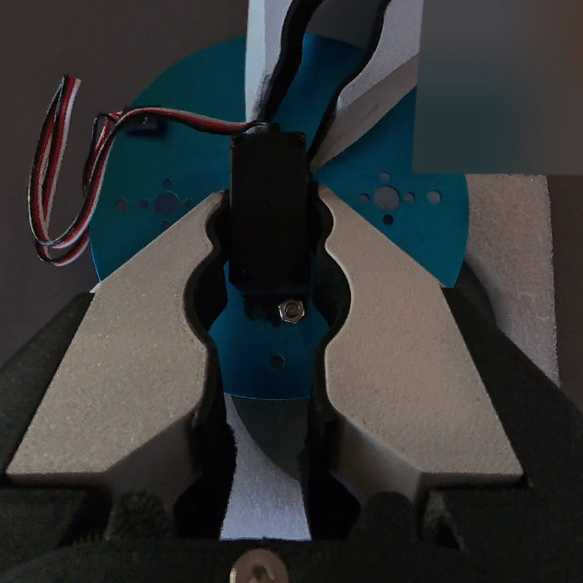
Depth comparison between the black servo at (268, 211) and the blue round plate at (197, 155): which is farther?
The blue round plate

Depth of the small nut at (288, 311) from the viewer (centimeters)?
14.9 cm

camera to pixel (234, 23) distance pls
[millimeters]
184 mm

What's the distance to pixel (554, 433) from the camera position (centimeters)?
7.2 cm

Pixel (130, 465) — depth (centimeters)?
6.8 cm

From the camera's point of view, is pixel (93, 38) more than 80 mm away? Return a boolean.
True

